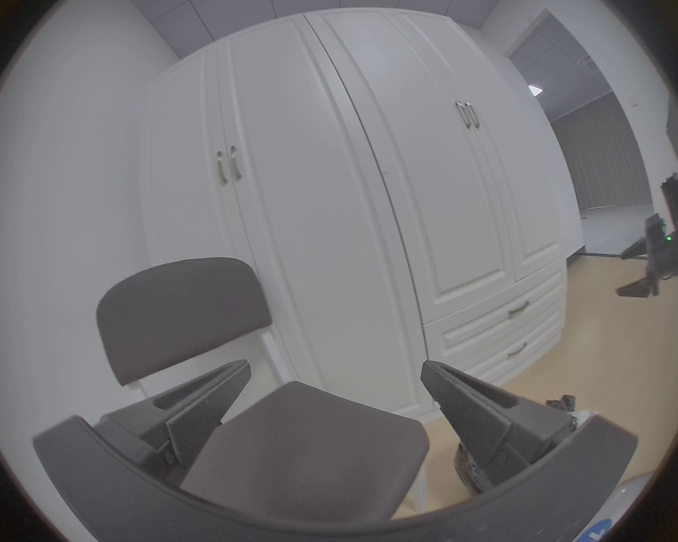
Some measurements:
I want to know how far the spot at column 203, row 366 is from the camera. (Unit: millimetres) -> 512 mm.
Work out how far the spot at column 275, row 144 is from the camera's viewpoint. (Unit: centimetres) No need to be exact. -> 46 cm.
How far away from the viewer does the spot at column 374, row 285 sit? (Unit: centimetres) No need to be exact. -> 50 cm.
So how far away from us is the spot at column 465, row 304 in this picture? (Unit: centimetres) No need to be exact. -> 51 cm.
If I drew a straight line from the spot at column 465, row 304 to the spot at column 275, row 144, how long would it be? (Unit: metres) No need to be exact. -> 0.73 m.
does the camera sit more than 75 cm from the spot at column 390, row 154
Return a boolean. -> False
